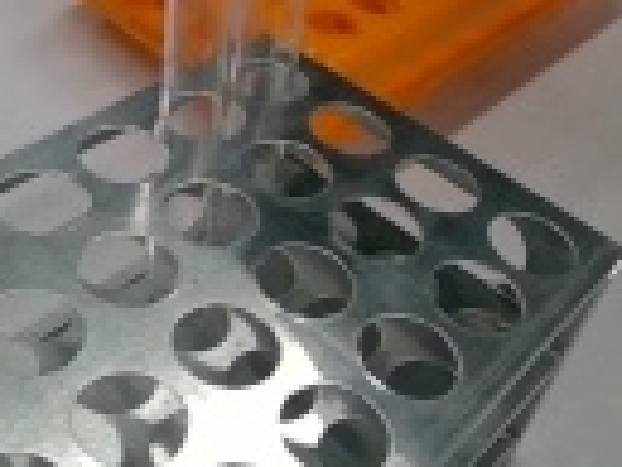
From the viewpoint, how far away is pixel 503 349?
0.198 meters

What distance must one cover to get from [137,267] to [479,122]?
0.218 metres

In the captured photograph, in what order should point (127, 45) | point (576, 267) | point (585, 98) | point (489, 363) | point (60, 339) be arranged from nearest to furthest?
point (60, 339)
point (489, 363)
point (576, 267)
point (127, 45)
point (585, 98)

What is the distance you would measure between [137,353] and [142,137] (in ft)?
0.207

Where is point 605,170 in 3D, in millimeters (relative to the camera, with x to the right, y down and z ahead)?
(103, -23, 377)

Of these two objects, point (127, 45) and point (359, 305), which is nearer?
point (359, 305)

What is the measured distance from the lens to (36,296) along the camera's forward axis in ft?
0.588

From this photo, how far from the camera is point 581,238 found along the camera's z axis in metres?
0.226

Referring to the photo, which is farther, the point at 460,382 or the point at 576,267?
the point at 576,267

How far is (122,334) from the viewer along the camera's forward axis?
177 mm

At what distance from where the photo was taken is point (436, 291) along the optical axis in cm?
21.2

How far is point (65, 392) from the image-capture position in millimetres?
166

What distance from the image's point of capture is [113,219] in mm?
197

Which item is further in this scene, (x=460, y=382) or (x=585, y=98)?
(x=585, y=98)

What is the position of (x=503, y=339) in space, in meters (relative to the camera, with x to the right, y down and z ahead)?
(0.035, 0.019, 0.199)

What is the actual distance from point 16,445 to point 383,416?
0.195 feet

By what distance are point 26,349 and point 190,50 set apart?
74 millimetres

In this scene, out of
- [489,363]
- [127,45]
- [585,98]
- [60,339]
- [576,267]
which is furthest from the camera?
[585,98]

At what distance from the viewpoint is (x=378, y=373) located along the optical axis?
0.622ft

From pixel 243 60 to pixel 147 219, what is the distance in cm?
4.6

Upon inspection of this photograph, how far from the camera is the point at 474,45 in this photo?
384mm

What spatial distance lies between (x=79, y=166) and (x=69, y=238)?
2.1 cm

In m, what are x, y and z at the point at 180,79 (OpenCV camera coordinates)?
(-0.028, -0.033, 0.219)
